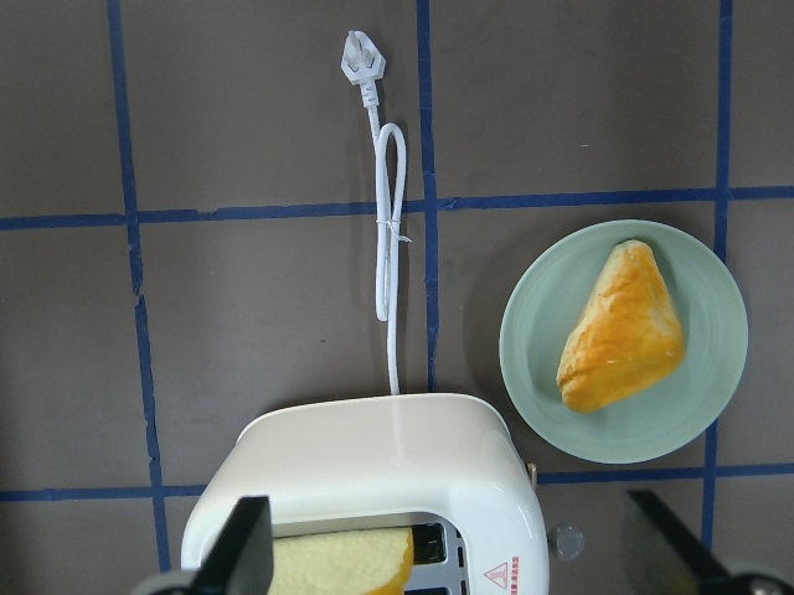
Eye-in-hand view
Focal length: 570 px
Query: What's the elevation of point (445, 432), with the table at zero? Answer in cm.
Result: ~9.1cm.
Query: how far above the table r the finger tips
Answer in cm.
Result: ~32.5cm.
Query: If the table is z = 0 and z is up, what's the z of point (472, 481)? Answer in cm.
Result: ~15.6cm.
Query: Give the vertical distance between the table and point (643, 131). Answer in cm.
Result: ~0.0cm.
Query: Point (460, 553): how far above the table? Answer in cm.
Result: ~15.6cm.
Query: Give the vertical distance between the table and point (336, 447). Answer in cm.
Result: ~9.9cm.
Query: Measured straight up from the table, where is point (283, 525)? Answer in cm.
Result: ~16.3cm.
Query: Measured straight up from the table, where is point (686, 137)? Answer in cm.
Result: ~0.0cm.
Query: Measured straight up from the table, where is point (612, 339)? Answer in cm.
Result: ~4.7cm.
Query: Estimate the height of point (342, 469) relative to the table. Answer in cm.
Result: ~13.5cm.
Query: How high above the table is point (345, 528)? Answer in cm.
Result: ~16.0cm.
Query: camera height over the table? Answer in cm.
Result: ~47.5cm.
